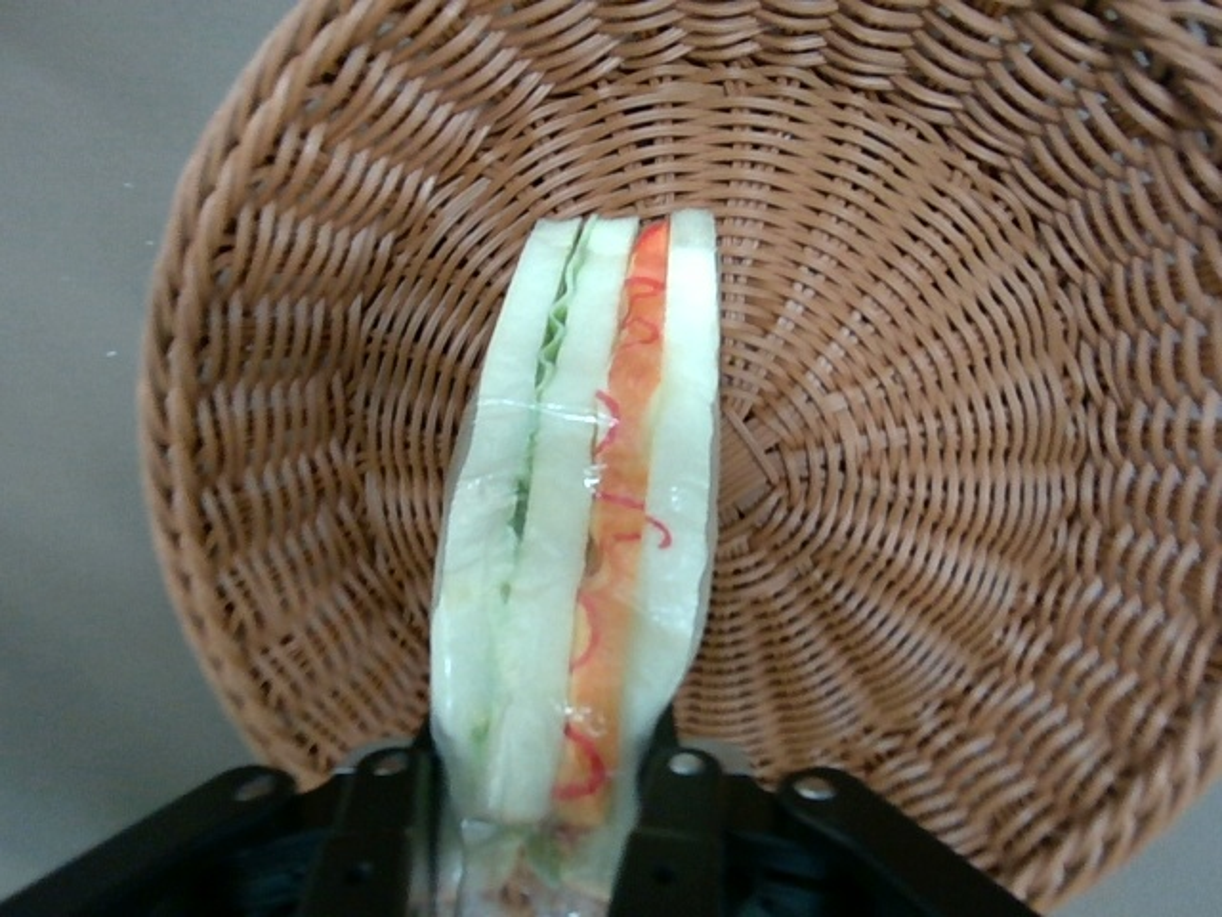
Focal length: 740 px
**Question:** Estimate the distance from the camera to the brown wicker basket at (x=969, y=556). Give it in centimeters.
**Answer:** 21.8 centimeters.

